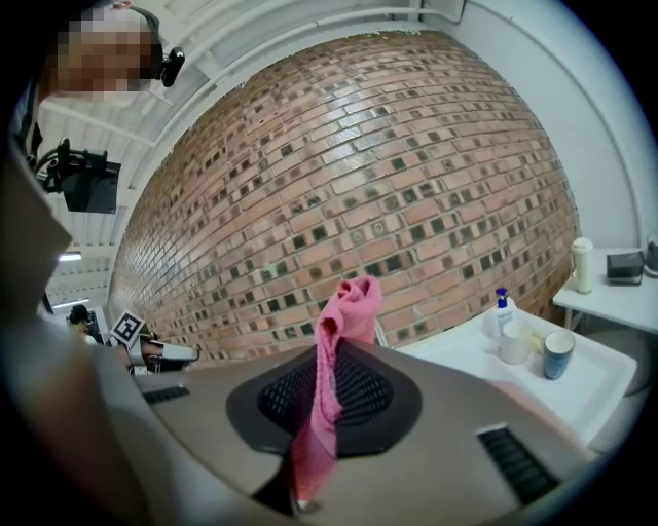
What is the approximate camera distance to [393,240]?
1.559ft

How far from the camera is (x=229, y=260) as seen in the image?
61.1 centimetres

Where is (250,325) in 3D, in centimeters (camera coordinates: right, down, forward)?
(-33.9, 28.3, 60.6)

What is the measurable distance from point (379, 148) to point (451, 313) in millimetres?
639

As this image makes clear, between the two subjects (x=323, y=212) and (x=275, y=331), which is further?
(x=275, y=331)

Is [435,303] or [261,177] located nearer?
[435,303]

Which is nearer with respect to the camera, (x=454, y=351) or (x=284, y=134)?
(x=454, y=351)

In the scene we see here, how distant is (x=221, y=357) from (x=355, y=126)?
4.152 ft

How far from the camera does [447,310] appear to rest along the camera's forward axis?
445mm

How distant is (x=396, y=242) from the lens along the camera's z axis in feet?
1.55

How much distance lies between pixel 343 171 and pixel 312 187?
0.13 meters

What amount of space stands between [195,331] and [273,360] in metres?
1.05

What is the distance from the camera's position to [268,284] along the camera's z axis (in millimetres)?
573

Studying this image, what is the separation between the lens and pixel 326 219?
51.6 centimetres

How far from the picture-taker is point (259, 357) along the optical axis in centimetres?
60.8

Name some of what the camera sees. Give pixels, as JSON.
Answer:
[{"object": "cloth", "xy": [332, 386]}]

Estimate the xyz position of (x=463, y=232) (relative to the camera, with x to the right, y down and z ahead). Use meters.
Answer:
(0.458, -0.094, 0.423)

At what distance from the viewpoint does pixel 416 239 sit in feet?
1.50
